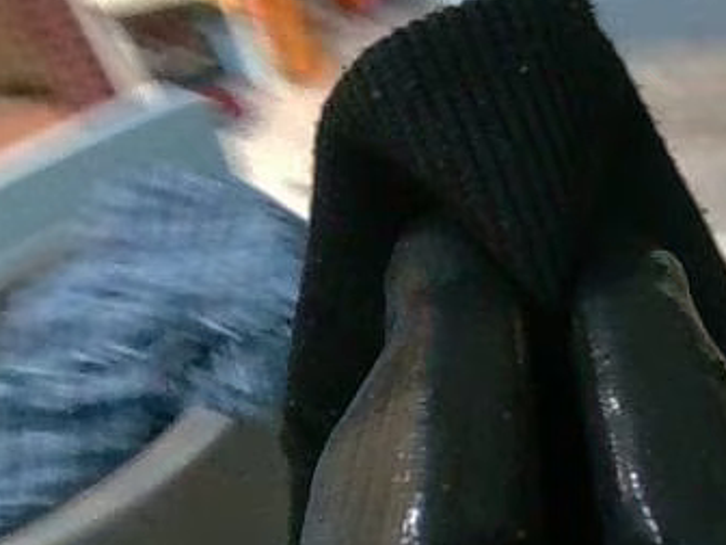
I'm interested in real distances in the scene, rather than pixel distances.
direct distance the spot at pixel column 597, row 314–the spot at pixel column 152, row 390:
18.2 inches
depth to the spot at pixel column 627, row 351:
2.6 inches
the spot at pixel column 549, row 321 / the spot at pixel column 705, row 360 distance:
0.5 inches
the spot at pixel column 599, row 392 z distance from camera:
2.5 inches
measured depth of the spot at pixel column 705, row 360:
2.6 inches
camera range to the spot at pixel column 495, row 405:
2.5 inches
